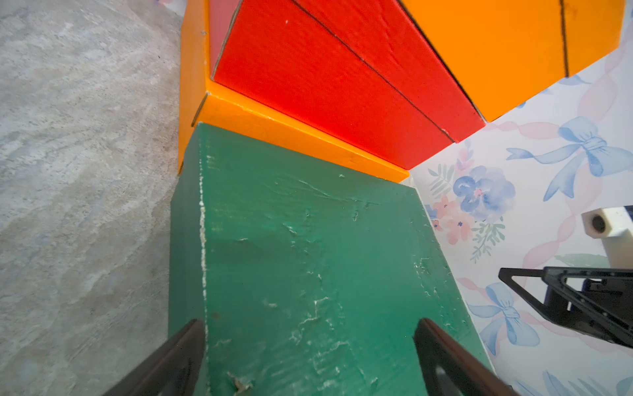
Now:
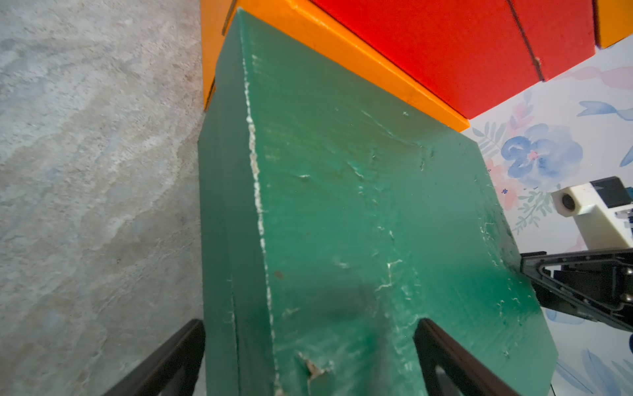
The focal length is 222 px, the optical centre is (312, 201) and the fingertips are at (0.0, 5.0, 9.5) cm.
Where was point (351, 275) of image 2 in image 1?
[279, 312]
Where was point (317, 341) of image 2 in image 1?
[244, 363]
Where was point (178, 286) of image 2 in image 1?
[145, 332]
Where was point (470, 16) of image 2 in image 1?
[383, 106]
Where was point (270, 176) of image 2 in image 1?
[214, 243]
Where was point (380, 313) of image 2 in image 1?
[304, 341]
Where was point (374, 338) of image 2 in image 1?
[296, 361]
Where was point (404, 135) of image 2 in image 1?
[339, 194]
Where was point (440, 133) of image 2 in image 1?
[376, 186]
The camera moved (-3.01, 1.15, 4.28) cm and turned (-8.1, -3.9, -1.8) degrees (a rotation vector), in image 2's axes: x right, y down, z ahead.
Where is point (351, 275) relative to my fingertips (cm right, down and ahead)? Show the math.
In image 1: (279, 312)
Lens distortion: small
Without the rotation = (279, 312) rotated by (8.1, 3.9, 1.8) degrees = (293, 274)
Disparity in x = 293 − 351 = -58 px
Pixels from centre = 293 − 312 = -19 px
Depth = (focal length × move right − pixels from centre × move ahead) ÷ disparity = (222 × (-3.01) − (-19) × 4.28) ÷ (-58) = (-668.22 − (-81.32)) ÷ (-58) = -586.9 ÷ (-58) = 10.1 cm
Right of the camera ≈ 1.8 cm
Down from the camera ≈ 3.1 cm
From the fingertips = (right, down, depth) − fingertips = (1.8, 3.1, 10.1) − (0.0, 5.0, 9.5) = (1.8, -1.9, 0.6) cm
If I closed now, would that point be between the fingertips? maybe
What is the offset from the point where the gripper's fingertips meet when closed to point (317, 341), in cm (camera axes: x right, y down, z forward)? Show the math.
In image 1: (244, 363)
Lens distortion: small
Without the rotation = (244, 363) rotated by (8.1, 3.9, 1.8) degrees = (261, 315)
Disparity in x = 261 − 317 = -56 px
Pixels from centre = 261 − 312 = -51 px
Depth = (focal length × move right − pixels from centre × move ahead) ÷ disparity = (222 × (-3.01) − (-51) × 4.28) ÷ (-56) = (-668.22 − (-218.28)) ÷ (-56) = -449.94 ÷ (-56) = 8.0 cm
Right of the camera ≈ 0.2 cm
Down from the camera ≈ 4.7 cm
From the fingertips = (right, down, depth) − fingertips = (0.2, 4.7, 8.0) − (0.0, 5.0, 9.5) = (0.2, -0.3, -1.5) cm
If I closed now, would that point be between the fingertips? yes
